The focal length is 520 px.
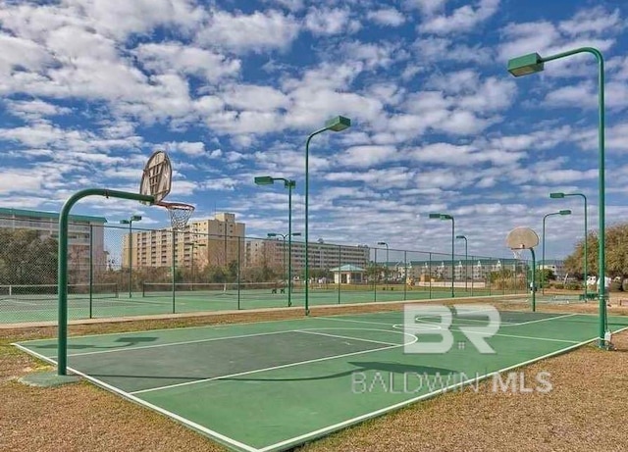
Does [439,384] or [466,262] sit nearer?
[439,384]

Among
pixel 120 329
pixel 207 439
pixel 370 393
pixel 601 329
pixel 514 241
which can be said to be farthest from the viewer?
pixel 514 241

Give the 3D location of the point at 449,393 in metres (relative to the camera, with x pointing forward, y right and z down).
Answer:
(6.41, 1.67, 2.06)

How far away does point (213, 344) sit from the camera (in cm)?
1069

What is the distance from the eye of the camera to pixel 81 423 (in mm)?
5262

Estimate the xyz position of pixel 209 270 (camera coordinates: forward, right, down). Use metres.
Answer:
(30.62, -6.13, 2.59)

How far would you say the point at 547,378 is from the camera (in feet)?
24.1

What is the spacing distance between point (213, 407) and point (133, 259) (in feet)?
65.5

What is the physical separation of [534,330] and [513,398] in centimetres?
821

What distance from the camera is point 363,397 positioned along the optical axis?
621cm

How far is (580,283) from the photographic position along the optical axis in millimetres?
52719

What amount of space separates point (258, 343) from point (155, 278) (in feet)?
61.3

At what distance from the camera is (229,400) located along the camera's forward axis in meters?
6.09

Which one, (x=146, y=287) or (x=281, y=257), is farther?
(x=281, y=257)

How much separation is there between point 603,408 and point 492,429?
1742 mm

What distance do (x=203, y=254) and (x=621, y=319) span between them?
64.2 feet

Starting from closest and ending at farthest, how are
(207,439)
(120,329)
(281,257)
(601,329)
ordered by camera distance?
(207,439), (601,329), (120,329), (281,257)

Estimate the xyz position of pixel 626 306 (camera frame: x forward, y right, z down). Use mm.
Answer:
(25109, 15036, 3871)

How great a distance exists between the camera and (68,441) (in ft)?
15.5

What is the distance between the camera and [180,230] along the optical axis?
18547mm

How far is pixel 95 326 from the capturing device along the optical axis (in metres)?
14.4

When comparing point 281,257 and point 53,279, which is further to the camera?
point 281,257

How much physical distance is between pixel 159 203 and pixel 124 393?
4.26 metres
